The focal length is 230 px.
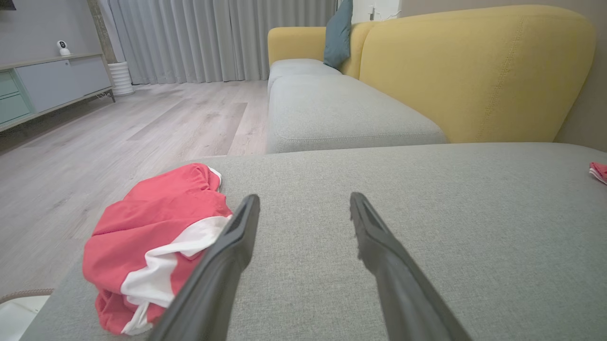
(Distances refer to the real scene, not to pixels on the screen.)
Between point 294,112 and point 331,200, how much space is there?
20.83 inches

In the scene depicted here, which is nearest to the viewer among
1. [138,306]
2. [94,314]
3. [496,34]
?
[138,306]

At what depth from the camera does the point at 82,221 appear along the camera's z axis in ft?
2.845

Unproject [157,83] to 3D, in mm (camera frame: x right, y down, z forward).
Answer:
(-2206, -1483, 3424)

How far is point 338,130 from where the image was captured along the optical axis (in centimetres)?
68.2

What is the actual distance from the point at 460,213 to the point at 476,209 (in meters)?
0.028

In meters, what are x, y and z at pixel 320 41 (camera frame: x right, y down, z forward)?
(0.178, -1.503, 2.459)

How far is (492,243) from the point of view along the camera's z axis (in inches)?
10.30

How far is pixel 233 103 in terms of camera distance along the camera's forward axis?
235.3cm

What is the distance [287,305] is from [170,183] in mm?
274

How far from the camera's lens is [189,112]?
2086 mm

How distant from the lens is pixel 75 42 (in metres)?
2.306

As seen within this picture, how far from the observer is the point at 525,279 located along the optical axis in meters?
0.227

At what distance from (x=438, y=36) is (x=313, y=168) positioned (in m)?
0.767

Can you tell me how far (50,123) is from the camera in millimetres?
1863

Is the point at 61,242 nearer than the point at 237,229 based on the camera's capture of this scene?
No

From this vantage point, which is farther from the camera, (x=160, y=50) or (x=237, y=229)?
(x=160, y=50)

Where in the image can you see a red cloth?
[598,172]
